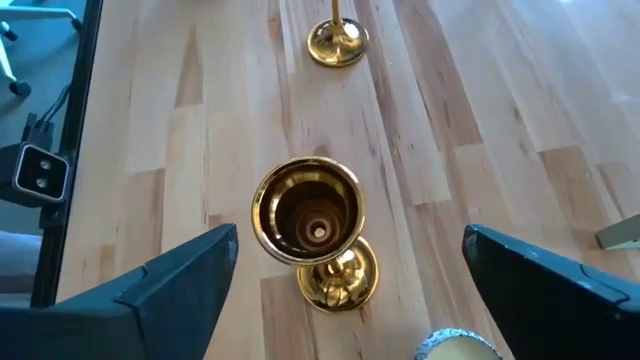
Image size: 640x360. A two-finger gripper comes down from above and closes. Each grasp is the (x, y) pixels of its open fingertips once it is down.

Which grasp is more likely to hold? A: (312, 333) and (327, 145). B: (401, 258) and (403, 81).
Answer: A

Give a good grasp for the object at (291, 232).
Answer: [[249, 263], [384, 198]]

